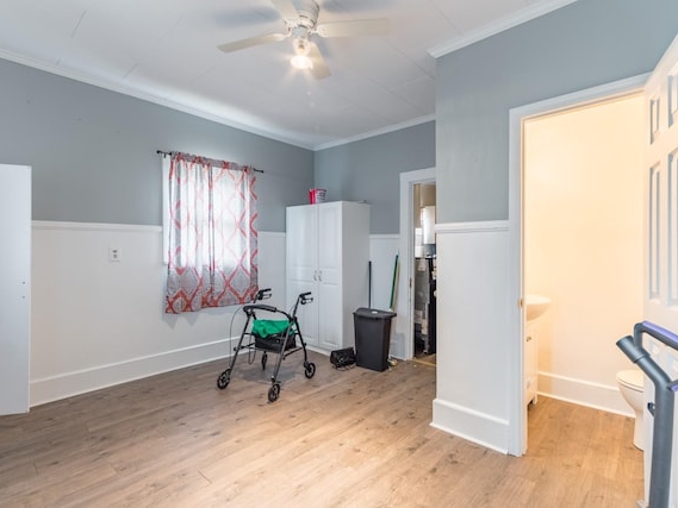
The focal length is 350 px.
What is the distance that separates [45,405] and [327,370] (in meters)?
2.32

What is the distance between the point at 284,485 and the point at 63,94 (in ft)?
11.1

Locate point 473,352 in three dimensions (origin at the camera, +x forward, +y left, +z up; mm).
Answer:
(2302, -896, -655)

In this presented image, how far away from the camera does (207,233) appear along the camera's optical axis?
3739mm

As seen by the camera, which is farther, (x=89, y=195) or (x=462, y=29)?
(x=89, y=195)

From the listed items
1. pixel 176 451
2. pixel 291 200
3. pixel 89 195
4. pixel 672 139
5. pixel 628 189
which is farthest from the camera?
pixel 291 200

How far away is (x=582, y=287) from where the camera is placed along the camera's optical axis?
2820 mm

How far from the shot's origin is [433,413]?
8.29 feet

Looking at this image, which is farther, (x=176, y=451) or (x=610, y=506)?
(x=176, y=451)

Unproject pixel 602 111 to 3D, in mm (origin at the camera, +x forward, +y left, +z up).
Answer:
(2665, -2048, 1111)

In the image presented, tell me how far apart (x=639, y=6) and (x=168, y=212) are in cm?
373

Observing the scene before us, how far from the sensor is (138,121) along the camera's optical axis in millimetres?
3347

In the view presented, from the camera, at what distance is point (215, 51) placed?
2.60 m

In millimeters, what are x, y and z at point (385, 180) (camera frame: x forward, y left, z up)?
(4192, -563, 887)

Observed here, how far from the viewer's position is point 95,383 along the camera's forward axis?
3.11 meters

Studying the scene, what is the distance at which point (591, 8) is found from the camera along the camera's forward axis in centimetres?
186

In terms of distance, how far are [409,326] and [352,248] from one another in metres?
1.12

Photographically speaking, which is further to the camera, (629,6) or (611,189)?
(611,189)

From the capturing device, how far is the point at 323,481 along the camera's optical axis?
1897 millimetres

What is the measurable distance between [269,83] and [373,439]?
115 inches

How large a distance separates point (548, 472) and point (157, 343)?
3.36 metres

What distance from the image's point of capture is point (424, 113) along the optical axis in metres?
3.67

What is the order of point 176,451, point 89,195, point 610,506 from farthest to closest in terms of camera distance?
1. point 89,195
2. point 176,451
3. point 610,506
